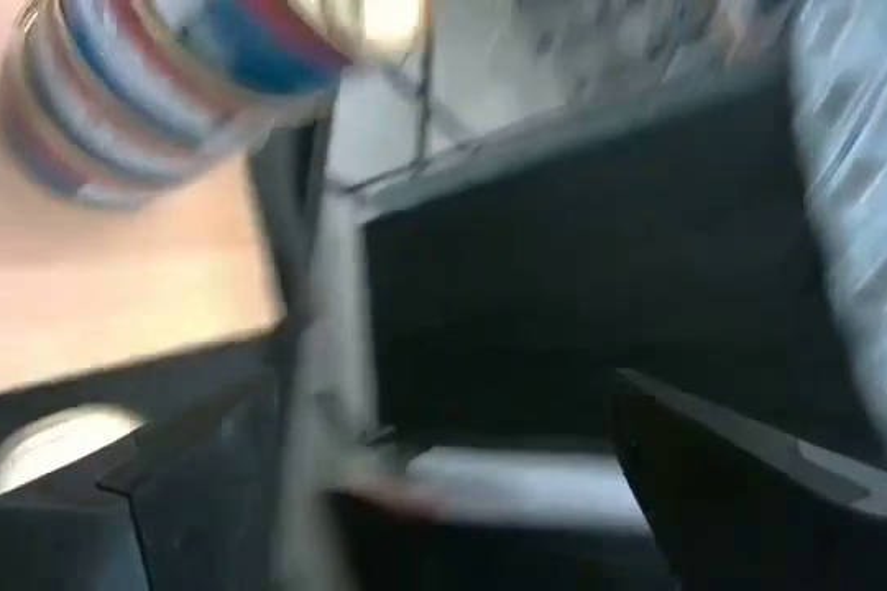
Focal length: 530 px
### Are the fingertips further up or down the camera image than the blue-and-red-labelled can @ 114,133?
Down

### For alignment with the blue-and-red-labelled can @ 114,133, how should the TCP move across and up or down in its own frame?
Left: 10.4 cm and up: 4.6 cm

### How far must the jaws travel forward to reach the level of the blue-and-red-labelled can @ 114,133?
8.8 cm

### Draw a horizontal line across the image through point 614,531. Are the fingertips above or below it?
Above

